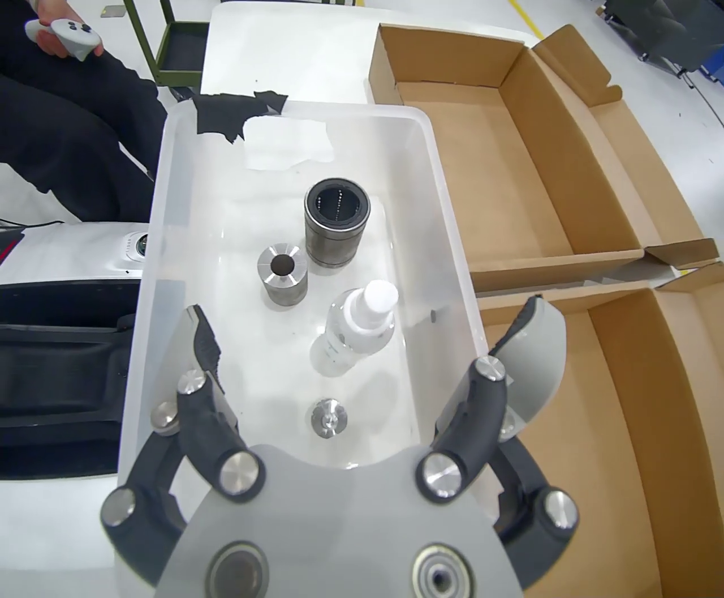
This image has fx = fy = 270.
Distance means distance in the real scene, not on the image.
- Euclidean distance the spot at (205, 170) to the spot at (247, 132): 5.7 centimeters.
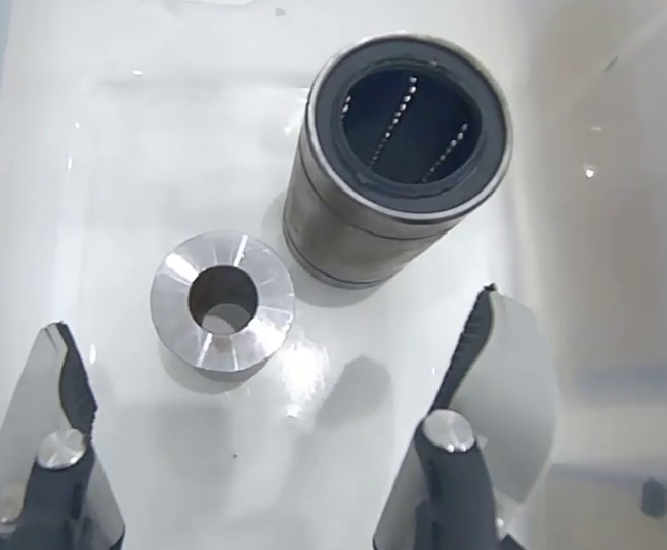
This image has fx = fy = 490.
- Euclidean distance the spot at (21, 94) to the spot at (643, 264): 20.4 centimeters.
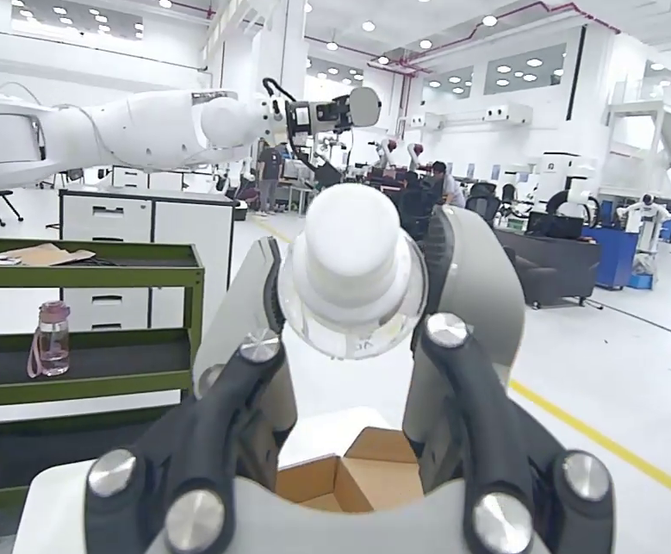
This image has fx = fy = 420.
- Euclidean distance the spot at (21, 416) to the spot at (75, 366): 64.3 centimeters.
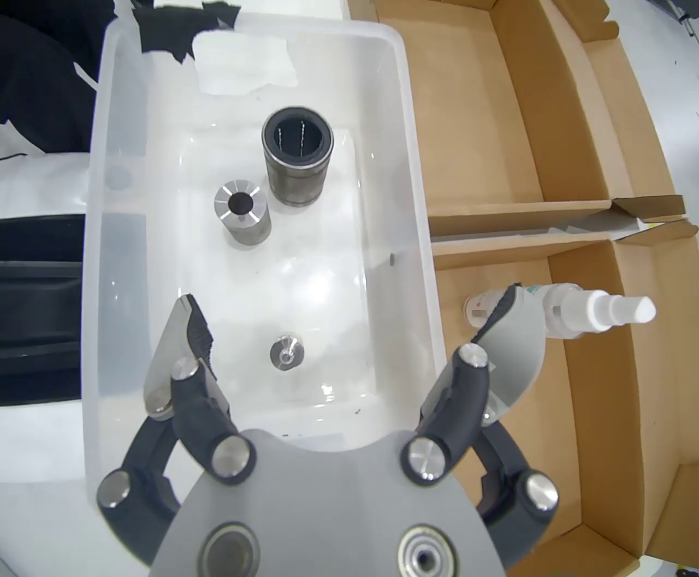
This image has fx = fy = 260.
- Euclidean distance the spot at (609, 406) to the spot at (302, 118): 38.7 centimeters.
